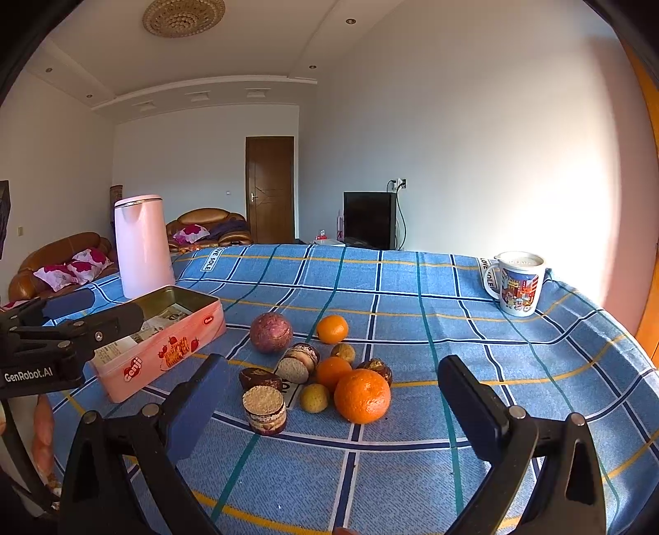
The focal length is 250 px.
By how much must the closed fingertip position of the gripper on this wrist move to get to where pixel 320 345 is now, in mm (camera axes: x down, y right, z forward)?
(40, -16, 177)

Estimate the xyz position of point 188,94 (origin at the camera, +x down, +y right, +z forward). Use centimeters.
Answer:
(-294.1, -223.7, 261.2)

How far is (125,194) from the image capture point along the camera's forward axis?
3.090 m

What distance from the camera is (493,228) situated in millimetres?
1093

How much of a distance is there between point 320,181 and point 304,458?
11.576 feet

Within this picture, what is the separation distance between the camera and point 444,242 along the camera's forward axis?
4.745ft

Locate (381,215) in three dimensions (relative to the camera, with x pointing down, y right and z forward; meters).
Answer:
(-0.495, 0.351, 1.758)

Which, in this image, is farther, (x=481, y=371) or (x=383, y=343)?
(x=383, y=343)

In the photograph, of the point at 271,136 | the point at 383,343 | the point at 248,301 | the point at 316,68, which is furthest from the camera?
the point at 271,136

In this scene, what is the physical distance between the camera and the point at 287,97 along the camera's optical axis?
11.315ft

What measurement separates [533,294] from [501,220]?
92.8 cm

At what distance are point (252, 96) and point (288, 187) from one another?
1872mm

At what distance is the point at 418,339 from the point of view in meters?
0.310

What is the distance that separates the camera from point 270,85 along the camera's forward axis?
2917 mm

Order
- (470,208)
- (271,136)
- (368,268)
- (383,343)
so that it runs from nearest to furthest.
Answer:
(383,343) < (368,268) < (470,208) < (271,136)

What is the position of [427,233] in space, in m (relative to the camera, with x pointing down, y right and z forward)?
(-0.336, 0.628, 1.582)

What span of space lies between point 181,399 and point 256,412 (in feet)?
0.377

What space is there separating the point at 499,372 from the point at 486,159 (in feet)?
4.103

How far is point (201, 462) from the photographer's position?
136mm

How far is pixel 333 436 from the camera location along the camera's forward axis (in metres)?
0.176

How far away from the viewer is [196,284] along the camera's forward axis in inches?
19.62

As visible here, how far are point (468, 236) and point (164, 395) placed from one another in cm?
146.4

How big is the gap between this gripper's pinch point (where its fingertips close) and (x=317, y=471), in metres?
0.098

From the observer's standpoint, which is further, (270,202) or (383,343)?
(270,202)

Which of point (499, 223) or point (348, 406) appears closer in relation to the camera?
point (348, 406)

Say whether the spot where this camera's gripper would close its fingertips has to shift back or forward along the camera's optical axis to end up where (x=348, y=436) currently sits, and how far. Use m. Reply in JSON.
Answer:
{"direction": "forward", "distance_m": 0.046}

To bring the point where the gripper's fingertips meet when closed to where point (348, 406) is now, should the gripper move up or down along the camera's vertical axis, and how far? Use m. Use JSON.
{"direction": "down", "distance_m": 0.058}
